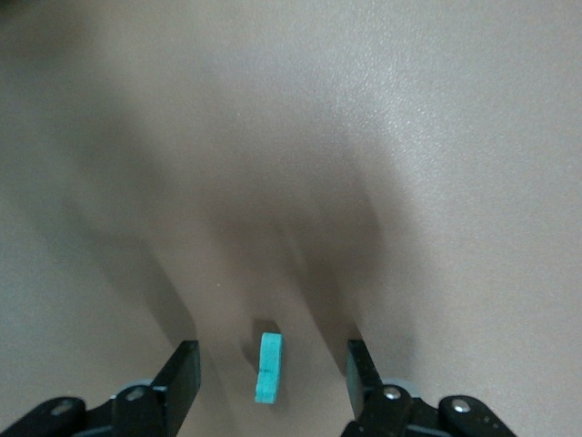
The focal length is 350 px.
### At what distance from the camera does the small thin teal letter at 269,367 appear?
That's 15 centimetres.

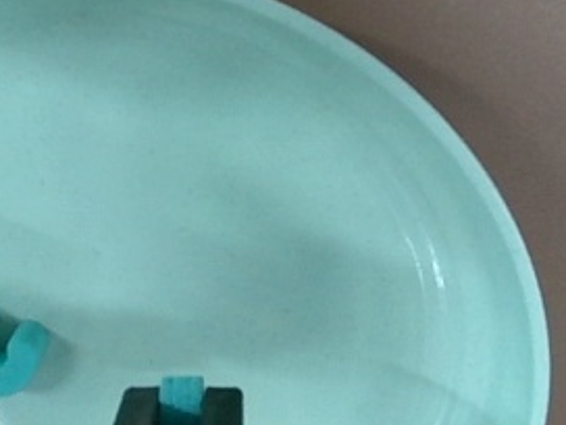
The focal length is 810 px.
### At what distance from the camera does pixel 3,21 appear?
That's 16 centimetres.

